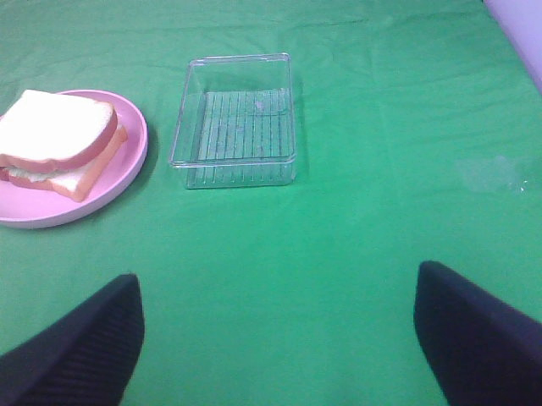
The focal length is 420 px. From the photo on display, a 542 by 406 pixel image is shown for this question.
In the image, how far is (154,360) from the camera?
0.343m

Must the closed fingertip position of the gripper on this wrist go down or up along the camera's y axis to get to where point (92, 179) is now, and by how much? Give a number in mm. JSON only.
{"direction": "up", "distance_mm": 40}

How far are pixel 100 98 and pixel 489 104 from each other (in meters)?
0.495

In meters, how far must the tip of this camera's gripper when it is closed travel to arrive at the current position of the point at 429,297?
0.042

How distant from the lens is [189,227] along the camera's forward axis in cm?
42.6

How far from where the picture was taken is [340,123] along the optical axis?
20.77 inches

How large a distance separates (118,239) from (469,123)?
42.7cm

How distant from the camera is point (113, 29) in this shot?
682 millimetres

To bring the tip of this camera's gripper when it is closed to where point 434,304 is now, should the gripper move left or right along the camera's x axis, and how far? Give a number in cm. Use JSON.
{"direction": "right", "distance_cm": 4.0}

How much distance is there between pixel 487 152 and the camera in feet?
1.609

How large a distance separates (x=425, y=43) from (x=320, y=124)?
0.818ft

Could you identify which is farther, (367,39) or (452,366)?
(367,39)

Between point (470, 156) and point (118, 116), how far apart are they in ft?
1.380

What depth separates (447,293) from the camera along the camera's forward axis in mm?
104

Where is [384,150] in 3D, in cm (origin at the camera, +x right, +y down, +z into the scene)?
(13.2, -4.4, 49.6)

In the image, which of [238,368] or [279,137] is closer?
[238,368]

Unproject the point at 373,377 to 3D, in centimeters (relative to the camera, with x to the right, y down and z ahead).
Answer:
(7.9, 14.7, 33.1)

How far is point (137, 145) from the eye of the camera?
0.484m

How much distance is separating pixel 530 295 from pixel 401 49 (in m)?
0.400

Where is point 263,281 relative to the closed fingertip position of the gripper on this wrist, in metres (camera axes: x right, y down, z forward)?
(-0.007, 0.054, 0.266)

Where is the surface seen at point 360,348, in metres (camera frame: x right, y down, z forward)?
(0.073, 0.130, 0.346)

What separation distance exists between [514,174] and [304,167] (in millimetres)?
229

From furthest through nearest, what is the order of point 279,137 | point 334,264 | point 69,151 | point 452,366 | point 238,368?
point 279,137
point 69,151
point 334,264
point 238,368
point 452,366

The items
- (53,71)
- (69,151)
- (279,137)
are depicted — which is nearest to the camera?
(69,151)

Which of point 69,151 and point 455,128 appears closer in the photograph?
point 69,151

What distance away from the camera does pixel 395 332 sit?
13.93 inches

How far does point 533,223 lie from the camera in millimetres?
424
